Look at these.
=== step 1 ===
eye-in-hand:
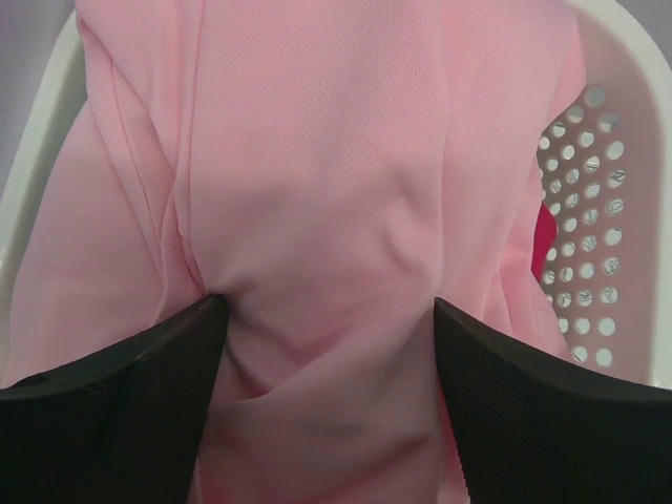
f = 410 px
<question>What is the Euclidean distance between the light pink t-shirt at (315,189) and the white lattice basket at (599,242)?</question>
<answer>12 centimetres</answer>
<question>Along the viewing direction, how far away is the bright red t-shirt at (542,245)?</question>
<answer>18 centimetres</answer>
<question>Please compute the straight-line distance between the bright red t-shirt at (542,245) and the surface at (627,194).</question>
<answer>4 centimetres</answer>
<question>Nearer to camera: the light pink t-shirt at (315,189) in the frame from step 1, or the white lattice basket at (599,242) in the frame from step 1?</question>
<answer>the light pink t-shirt</answer>
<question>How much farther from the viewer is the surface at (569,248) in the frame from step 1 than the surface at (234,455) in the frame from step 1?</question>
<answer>4 centimetres</answer>
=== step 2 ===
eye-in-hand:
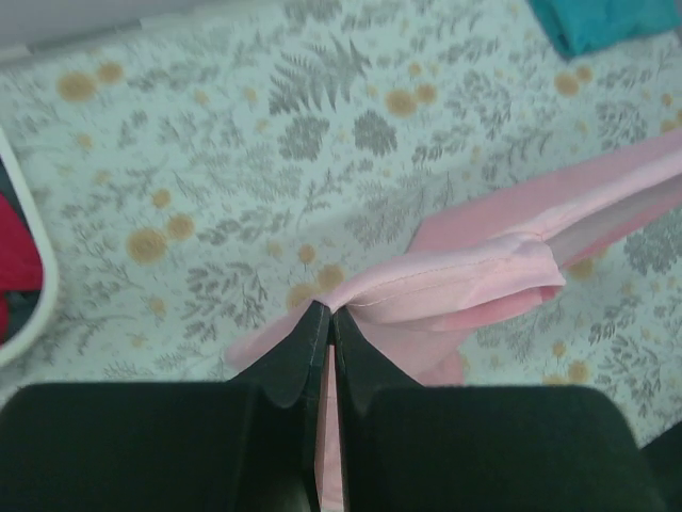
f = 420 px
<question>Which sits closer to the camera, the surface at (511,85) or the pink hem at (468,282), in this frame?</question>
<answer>the pink hem at (468,282)</answer>
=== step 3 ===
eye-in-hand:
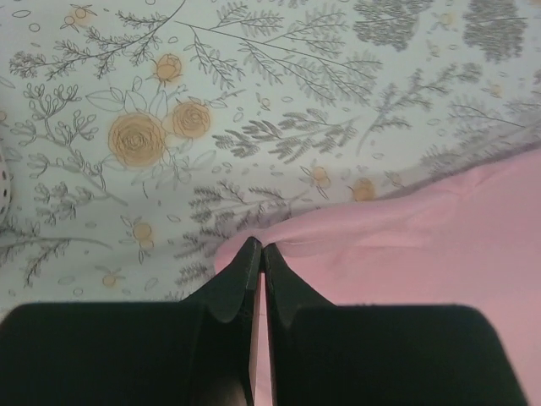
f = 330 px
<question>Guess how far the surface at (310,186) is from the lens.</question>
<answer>26 centimetres</answer>
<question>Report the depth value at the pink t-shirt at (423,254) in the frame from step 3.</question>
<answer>28 centimetres</answer>
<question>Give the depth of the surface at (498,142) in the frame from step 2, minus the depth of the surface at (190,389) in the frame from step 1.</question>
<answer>45 centimetres</answer>
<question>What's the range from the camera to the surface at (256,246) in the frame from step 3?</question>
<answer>13 centimetres</answer>
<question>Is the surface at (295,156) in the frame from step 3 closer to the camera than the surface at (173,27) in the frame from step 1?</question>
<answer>no</answer>
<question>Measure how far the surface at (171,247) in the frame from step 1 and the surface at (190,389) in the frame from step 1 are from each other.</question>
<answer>4 centimetres</answer>
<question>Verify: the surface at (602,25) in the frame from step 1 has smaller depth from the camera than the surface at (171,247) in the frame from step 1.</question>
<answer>no</answer>
